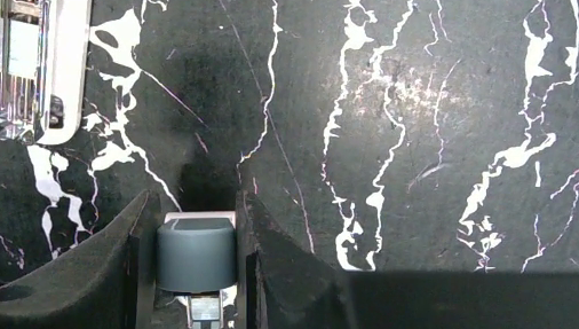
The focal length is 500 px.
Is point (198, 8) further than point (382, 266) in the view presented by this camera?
No

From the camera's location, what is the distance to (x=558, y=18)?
0.186m

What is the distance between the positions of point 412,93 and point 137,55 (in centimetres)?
10.6

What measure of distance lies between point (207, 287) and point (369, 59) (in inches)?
4.22

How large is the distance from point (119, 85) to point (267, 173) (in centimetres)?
7.0

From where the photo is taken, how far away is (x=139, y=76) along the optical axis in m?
0.188

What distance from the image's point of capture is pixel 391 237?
22.3 centimetres

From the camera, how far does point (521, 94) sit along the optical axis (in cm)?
19.7

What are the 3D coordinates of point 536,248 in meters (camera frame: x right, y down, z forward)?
(0.103, 0.035, 0.227)

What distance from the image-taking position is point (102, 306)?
0.070 meters

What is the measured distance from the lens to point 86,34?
177 millimetres

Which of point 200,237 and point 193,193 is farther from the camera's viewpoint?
point 193,193

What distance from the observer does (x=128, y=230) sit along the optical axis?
10.5 centimetres

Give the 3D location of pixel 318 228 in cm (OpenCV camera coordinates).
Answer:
(1.2, 2.8, 22.0)

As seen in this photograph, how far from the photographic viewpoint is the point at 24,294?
6.9 cm

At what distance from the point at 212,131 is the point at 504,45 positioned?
11.3 centimetres

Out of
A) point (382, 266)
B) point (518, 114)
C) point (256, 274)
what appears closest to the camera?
point (256, 274)

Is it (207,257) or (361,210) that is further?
(361,210)

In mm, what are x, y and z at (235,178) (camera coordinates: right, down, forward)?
(-23, 6, 209)

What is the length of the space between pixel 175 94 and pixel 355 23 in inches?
2.88

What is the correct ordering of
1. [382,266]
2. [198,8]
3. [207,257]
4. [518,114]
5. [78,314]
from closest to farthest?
[78,314] → [207,257] → [198,8] → [518,114] → [382,266]

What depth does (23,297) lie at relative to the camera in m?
0.066

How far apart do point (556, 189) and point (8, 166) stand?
23.0 centimetres
